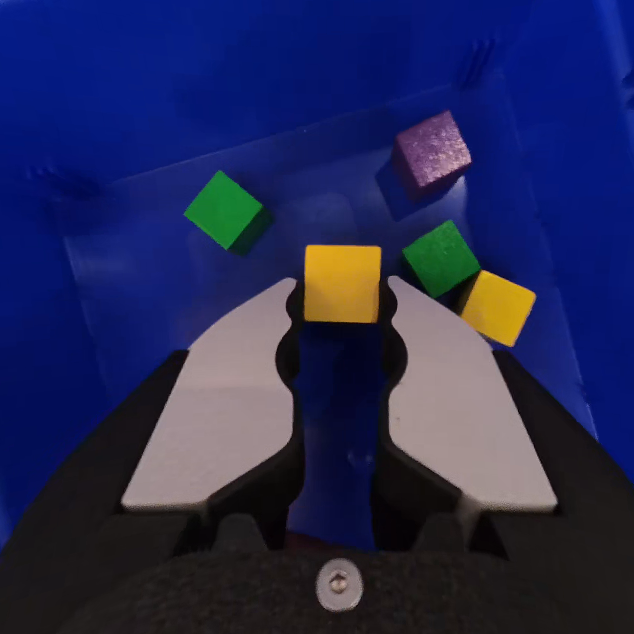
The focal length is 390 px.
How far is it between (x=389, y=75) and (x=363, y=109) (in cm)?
1.9

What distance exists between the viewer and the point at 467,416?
75 millimetres

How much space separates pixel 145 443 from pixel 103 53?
0.095m

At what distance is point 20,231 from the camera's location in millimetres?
146

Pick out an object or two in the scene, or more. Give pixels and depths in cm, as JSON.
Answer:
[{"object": "green cube", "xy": [227, 210], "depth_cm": 13.8}, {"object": "blue box", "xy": [231, 46], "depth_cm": 10.8}, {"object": "purple cube", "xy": [432, 153], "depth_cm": 12.9}, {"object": "yellow cube", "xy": [342, 282], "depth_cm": 13.0}]

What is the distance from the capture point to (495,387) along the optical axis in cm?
8.1

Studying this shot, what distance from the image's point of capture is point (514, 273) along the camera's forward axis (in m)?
0.148

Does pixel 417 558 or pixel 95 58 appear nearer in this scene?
pixel 417 558

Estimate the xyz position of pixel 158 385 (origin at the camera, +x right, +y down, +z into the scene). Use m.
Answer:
(-0.033, 0.015, 0.087)

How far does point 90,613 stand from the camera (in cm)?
4.9

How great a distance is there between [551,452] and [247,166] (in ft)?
0.461

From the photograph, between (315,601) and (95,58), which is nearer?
(315,601)

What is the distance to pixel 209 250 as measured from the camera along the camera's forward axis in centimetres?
16.0

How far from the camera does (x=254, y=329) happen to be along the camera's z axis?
10.2 centimetres

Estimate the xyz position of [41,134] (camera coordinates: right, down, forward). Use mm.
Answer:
(-84, -56, 127)

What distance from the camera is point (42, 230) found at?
155mm

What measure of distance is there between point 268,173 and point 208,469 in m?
0.120
